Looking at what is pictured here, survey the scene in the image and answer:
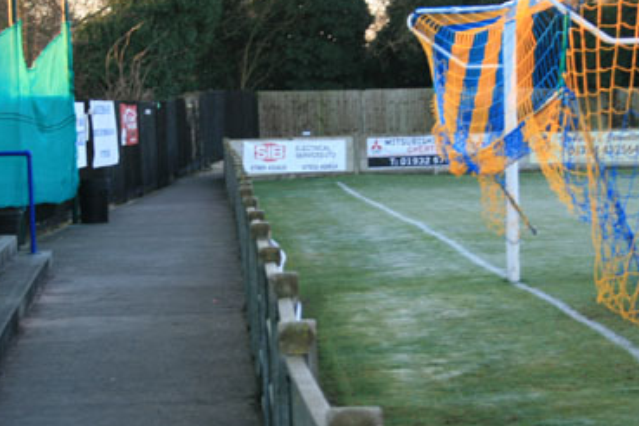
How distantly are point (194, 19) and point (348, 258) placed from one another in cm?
2823

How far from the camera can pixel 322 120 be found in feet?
162

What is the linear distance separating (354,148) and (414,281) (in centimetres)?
2011

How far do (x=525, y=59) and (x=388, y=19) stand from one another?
39.2 meters

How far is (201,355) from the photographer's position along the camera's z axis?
999cm

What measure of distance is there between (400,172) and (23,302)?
2341 cm

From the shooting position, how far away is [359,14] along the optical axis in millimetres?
53818

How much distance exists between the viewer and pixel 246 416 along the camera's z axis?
8036 millimetres

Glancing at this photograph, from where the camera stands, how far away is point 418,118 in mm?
48566

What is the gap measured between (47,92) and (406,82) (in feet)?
119

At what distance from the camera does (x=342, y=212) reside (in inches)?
930

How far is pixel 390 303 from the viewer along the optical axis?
12.8 meters

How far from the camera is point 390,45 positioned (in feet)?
178

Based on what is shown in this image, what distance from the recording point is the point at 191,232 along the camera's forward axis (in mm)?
19790

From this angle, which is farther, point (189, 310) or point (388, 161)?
point (388, 161)

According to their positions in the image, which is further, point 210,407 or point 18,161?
point 18,161

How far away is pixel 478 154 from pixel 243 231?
9.79ft

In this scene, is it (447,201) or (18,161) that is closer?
(18,161)

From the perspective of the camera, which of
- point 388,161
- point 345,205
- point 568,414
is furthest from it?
point 388,161

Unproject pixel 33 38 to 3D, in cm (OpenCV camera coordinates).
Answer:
(-823, -502, 3611)

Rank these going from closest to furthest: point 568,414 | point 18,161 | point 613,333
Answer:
point 568,414
point 613,333
point 18,161

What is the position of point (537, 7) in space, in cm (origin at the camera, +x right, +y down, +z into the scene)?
(228, -215, 1332)

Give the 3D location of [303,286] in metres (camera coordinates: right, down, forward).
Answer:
(-0.18, 0.83, 14.28)
